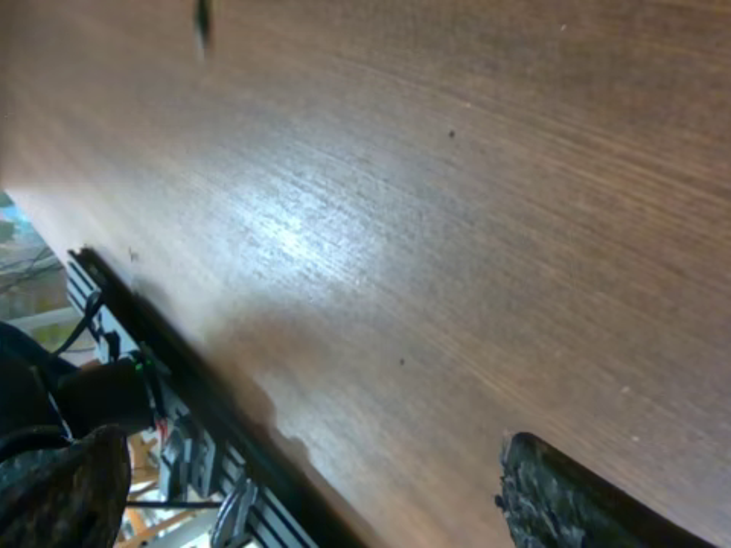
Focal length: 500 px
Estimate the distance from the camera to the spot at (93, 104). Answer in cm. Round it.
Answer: Around 43 cm
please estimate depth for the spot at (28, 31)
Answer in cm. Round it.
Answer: Around 51 cm
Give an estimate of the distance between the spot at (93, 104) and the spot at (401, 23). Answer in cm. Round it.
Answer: Around 34 cm
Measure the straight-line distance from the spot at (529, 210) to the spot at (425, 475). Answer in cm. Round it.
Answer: Around 14 cm
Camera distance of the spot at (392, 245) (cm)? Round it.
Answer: Around 24 cm
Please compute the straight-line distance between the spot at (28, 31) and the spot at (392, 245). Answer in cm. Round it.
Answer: Around 53 cm
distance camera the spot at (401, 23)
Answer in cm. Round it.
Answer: Around 21 cm
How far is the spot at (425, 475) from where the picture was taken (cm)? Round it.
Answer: Around 25 cm
